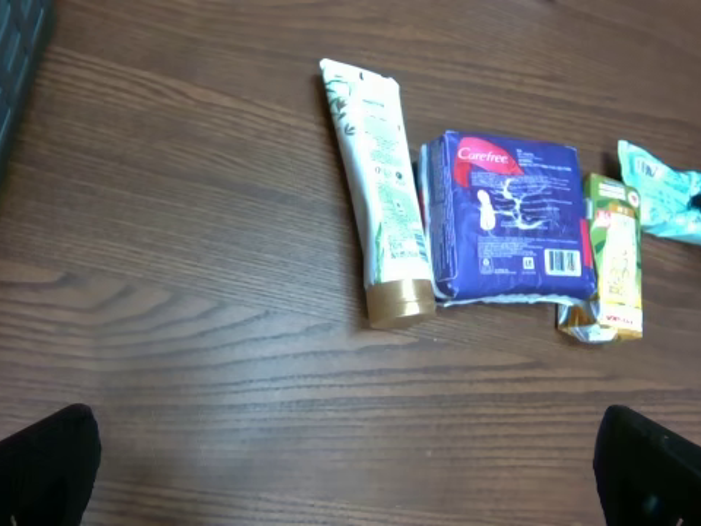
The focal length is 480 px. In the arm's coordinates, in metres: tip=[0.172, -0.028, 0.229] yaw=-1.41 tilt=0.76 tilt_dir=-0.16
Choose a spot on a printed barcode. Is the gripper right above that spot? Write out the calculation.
Printed barcode: pixel (562, 260)
Going straight down, the gripper lands at: (234, 399)
Error right in the image ≈ 0.227 m
Error up in the image ≈ 0.100 m
Image right, in the arm's axes = (cos(yaw), sin(yaw)) = (cos(-1.41), sin(-1.41)) = (0.160, -0.987)
Image up, in the arm's axes = (-sin(yaw), cos(yaw)) = (0.987, 0.160)
Move = error right × image right + error up × image up = 0.227 × (0.160, -0.987) + 0.100 × (0.987, 0.160) = (0.135, -0.208) m
Target = tip + move = (0.172, -0.028) + (0.135, -0.208) = (0.307, -0.236) m
Distance to move = √(0.135² + (-0.208)²) = 0.248 m
Lined up (within 0.02 m)? 0.248 ≥ 0.02, so no
